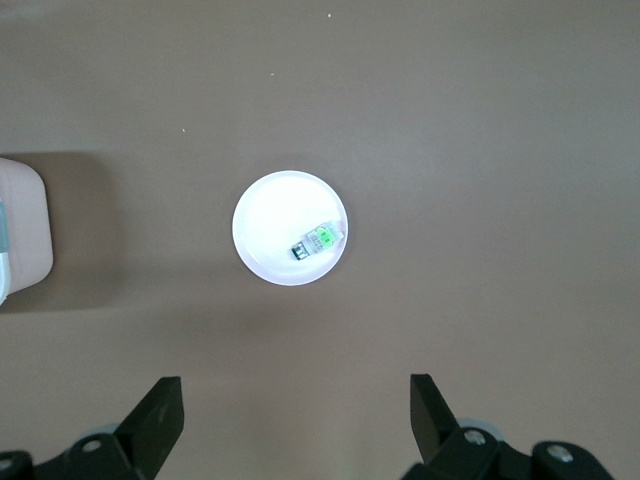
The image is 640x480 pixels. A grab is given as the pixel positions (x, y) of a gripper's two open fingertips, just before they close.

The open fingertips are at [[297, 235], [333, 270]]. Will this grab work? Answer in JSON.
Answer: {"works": true}

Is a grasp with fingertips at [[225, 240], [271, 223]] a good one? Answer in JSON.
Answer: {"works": true}

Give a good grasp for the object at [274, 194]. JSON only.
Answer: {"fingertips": [[296, 232], [340, 265]]}

